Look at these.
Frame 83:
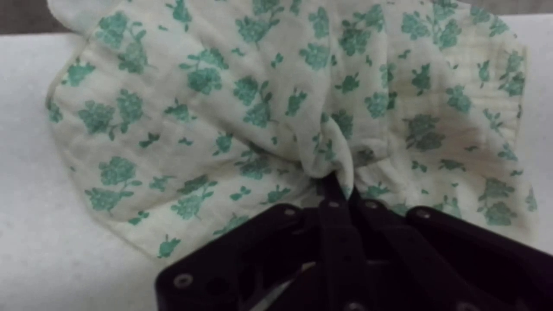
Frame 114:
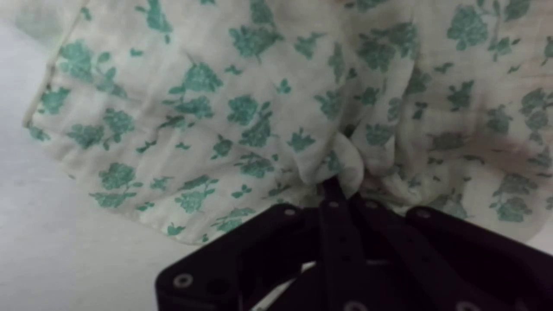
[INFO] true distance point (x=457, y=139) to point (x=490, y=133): 0.014 m.
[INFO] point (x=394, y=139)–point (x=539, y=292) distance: 0.073 m.
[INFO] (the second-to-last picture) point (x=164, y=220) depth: 0.152 m.
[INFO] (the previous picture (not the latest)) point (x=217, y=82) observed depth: 0.141 m.
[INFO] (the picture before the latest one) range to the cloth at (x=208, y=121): 0.147 m.
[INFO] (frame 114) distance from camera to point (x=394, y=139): 0.141 m.
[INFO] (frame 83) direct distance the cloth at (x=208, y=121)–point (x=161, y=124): 0.021 m.
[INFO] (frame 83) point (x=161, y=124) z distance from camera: 0.143 m.
